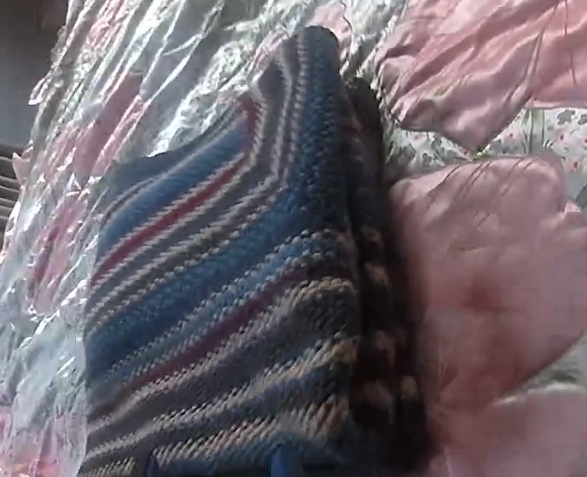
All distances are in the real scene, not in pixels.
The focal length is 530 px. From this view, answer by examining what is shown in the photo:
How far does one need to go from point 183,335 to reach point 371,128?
0.460 feet

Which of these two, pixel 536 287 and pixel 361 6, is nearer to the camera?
pixel 536 287

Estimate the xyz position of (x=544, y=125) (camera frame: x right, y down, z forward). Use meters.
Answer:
(0.095, -0.045, 0.179)

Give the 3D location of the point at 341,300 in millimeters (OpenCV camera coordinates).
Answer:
(18, 22, 192)

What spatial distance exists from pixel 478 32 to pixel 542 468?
185mm

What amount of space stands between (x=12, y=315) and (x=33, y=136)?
1.474 feet

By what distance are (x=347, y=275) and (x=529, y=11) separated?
14.3cm

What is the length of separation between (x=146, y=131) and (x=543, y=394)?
1.720ft

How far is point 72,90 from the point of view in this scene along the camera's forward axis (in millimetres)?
949

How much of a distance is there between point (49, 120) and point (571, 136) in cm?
105.4

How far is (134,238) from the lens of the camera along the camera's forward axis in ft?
1.085

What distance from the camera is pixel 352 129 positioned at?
0.242 meters

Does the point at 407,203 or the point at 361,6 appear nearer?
the point at 407,203

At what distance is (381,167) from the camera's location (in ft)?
0.813

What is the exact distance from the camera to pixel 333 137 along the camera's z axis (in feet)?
0.764

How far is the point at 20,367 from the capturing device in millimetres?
626

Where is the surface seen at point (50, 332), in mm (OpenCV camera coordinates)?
(-294, 109, 585)

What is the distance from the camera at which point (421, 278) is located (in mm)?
202

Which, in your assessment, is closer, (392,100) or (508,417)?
(508,417)

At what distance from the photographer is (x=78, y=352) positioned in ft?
1.612

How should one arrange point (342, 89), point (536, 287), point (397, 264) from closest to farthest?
point (536, 287), point (397, 264), point (342, 89)

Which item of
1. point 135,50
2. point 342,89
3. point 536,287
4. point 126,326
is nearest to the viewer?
point 536,287

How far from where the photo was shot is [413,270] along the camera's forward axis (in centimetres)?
20.8
